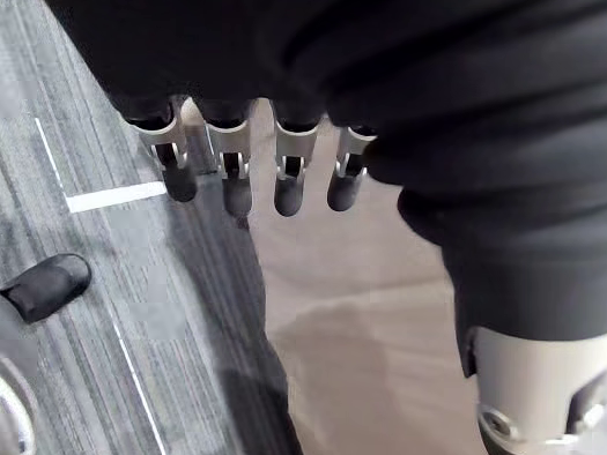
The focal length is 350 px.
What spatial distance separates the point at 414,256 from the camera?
31.4 centimetres

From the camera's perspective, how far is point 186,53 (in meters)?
0.078

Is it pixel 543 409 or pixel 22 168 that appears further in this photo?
pixel 22 168

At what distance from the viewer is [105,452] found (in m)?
0.541

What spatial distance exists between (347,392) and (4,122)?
2.142 feet

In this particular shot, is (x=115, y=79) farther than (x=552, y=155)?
Yes

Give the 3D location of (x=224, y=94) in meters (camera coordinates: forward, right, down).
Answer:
(0.093, -0.020, -0.034)

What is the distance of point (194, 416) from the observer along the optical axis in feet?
1.976

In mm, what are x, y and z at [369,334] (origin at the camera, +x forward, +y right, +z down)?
(395, 76, 124)

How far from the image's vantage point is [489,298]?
0.068 m

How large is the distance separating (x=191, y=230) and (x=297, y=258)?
252mm

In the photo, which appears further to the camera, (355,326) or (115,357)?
(115,357)

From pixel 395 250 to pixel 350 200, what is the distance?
17.3 centimetres

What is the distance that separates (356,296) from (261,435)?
42.8cm

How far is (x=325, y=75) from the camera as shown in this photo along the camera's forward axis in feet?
0.213

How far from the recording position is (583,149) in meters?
0.049

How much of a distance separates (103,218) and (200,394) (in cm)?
35.0

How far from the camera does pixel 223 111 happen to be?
0.406 feet

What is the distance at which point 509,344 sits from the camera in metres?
0.069

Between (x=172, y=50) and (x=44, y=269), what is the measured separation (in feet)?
1.909

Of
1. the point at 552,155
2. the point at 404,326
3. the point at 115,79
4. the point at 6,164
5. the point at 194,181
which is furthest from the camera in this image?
the point at 6,164

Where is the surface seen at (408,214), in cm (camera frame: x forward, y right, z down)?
(7.6, 2.3, -0.3)

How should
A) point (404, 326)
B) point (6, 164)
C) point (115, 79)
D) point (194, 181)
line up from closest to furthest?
point (115, 79), point (194, 181), point (404, 326), point (6, 164)
